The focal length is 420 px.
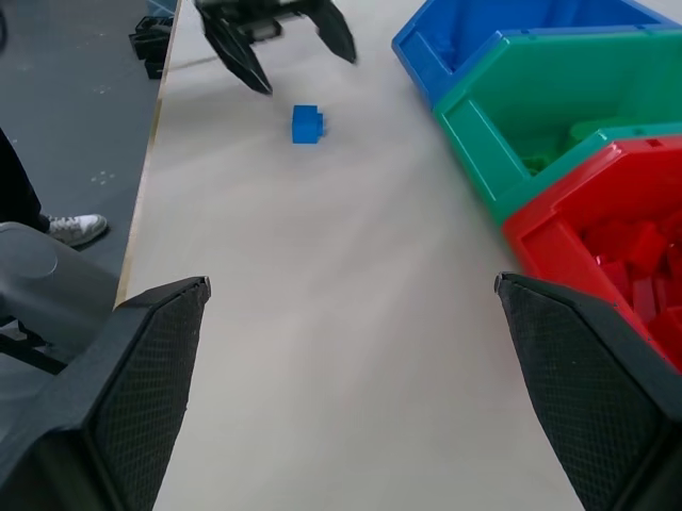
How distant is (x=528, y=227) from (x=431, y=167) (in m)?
0.109

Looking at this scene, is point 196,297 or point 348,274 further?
point 348,274

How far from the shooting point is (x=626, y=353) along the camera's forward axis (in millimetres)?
63

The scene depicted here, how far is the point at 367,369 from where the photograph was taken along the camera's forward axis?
20.2 centimetres

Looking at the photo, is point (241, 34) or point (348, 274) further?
point (241, 34)

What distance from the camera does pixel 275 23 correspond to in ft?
1.156

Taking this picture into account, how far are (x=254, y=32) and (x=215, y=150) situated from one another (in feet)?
0.364

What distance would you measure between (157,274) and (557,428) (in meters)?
0.224

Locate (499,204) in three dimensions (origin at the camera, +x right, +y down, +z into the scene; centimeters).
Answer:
(9.1, -2.8, 23.3)

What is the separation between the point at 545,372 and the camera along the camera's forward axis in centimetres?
8.0

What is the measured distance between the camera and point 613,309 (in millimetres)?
72

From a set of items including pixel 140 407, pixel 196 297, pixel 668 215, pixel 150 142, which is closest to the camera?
pixel 140 407

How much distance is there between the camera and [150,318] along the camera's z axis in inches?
2.78

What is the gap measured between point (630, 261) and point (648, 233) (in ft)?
0.056

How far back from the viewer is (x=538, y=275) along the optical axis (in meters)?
0.206

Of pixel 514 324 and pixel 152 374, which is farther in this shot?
pixel 514 324

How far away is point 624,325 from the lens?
69mm

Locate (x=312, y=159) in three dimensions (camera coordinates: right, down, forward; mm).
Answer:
(-17, -72, 317)

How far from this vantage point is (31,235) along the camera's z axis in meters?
0.399

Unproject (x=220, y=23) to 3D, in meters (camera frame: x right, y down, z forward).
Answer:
(-0.089, -0.180, 0.325)

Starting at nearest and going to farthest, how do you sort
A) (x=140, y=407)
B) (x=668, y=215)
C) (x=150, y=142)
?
(x=140, y=407) → (x=668, y=215) → (x=150, y=142)

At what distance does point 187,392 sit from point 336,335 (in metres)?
0.134

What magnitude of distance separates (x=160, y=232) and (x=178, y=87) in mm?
183
